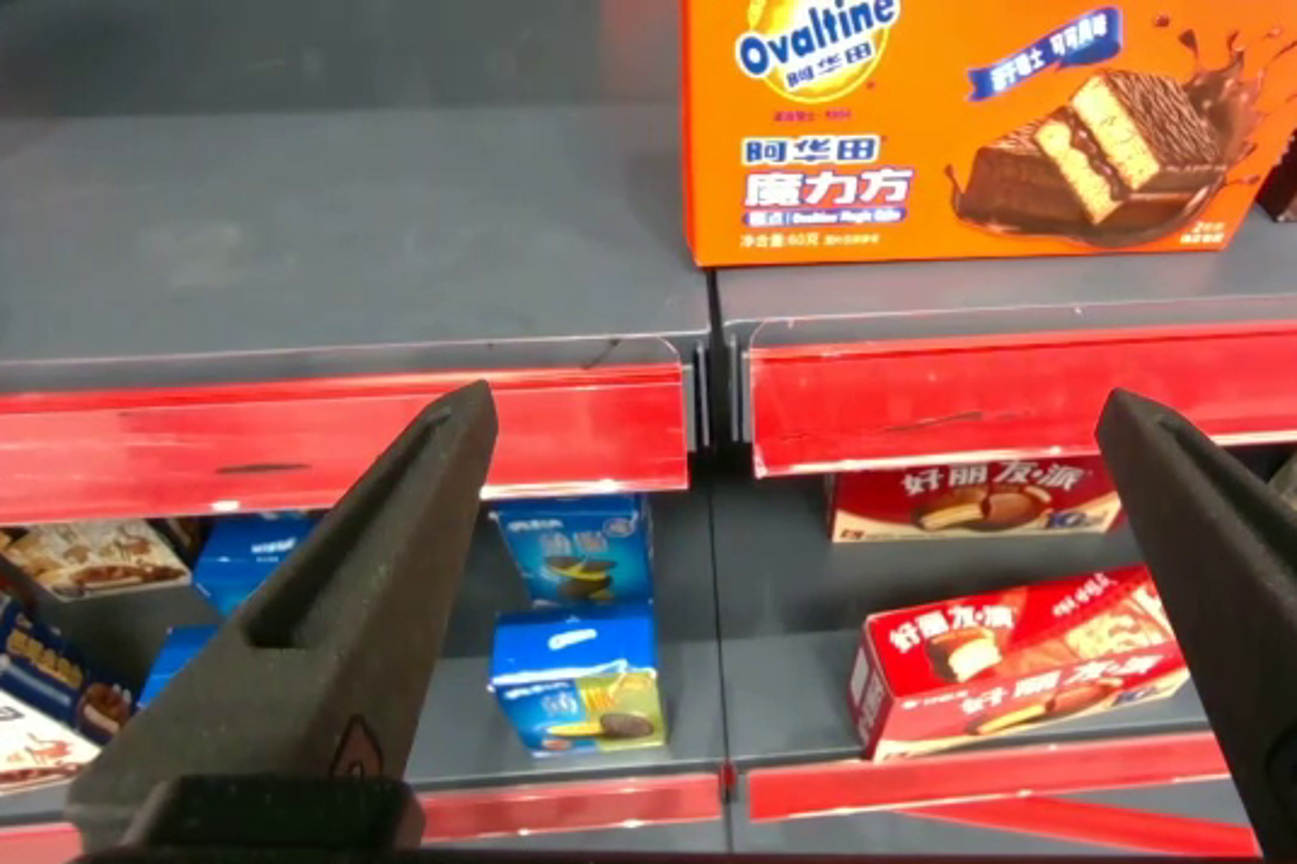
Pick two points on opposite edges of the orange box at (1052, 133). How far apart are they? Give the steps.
Real size ≈ 17.3 cm
Edges: (686, 133), (1293, 133)
Size in pixels = 1293 − 686 = 607 px
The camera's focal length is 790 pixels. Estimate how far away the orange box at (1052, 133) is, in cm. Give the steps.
Depth = focal length × real size ÷ size in pixels = 790 × 17.3 ÷ 607 = 22.5 cm
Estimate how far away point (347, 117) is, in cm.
31.1
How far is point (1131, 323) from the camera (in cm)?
24.3
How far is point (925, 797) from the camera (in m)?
0.580
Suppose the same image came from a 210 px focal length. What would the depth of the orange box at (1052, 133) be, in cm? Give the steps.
Depth = focal length × real size ÷ size in pixels = 210 × 17.3 ÷ 607 = 6.0 cm
